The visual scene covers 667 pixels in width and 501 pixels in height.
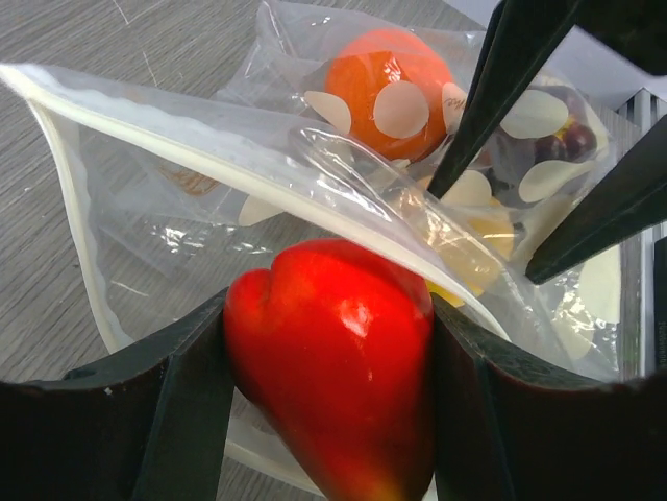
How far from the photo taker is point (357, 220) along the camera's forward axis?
9.2cm

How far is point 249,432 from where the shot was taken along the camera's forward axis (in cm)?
16.6

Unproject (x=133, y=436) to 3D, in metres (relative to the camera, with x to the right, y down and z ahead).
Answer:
(-0.033, 0.031, 0.067)

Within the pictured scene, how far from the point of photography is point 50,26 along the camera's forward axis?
22.8cm

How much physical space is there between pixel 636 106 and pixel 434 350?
45.6 centimetres

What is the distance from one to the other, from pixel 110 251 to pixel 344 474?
0.471ft

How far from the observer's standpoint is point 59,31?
0.228 metres

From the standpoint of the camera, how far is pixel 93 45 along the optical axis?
23.1 cm

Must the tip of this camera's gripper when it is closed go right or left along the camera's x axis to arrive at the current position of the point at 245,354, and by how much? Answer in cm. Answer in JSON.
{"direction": "left", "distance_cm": 1.9}

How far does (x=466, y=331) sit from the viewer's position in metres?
0.103

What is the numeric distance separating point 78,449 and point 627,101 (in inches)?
21.99

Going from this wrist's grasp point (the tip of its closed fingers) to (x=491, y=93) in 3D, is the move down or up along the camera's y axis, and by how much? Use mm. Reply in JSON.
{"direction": "up", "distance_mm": 61}

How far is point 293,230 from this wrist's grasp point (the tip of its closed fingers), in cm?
7.5

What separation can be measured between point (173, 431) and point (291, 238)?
0.137 metres

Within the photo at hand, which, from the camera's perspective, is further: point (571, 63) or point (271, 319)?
point (571, 63)

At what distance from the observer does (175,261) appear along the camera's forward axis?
189 mm

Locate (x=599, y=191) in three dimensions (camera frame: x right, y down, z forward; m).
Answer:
(0.084, -0.019, 0.128)

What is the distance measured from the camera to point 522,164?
0.175 meters

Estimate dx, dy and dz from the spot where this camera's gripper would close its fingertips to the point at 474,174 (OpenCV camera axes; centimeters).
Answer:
(6.3, -5.0, 2.7)

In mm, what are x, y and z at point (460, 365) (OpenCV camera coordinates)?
(29, 26, 95)

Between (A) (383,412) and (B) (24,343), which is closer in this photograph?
(A) (383,412)

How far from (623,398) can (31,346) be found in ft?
0.613

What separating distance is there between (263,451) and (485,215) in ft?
0.433

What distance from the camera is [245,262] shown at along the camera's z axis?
0.655ft

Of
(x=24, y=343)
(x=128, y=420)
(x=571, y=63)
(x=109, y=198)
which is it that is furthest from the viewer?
(x=571, y=63)

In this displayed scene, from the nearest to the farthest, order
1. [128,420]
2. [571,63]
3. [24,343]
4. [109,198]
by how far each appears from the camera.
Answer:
[128,420], [24,343], [109,198], [571,63]

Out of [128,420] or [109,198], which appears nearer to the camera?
[128,420]
